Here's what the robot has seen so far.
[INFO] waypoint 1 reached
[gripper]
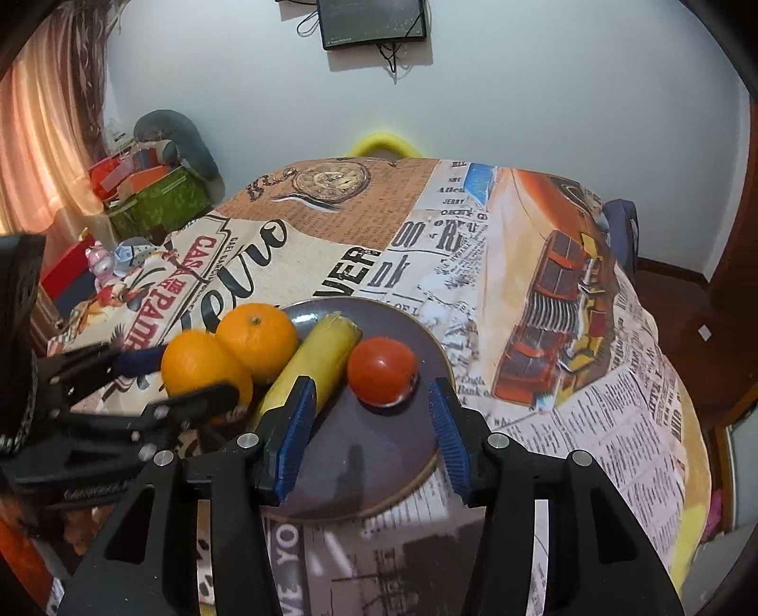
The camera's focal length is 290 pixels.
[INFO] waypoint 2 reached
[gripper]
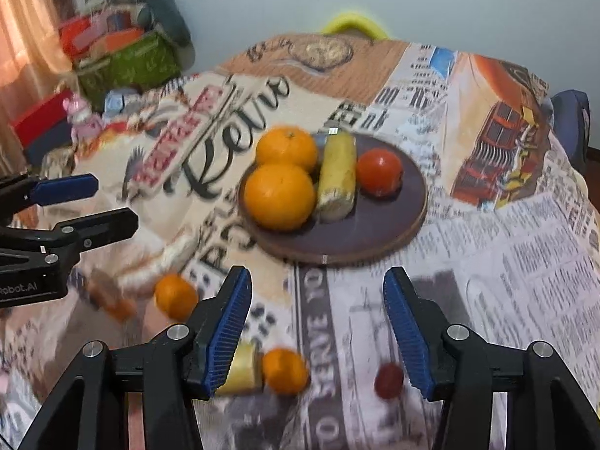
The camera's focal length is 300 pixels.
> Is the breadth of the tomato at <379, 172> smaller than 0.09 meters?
Yes
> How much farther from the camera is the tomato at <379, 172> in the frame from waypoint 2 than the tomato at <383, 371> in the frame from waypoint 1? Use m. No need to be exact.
0.11
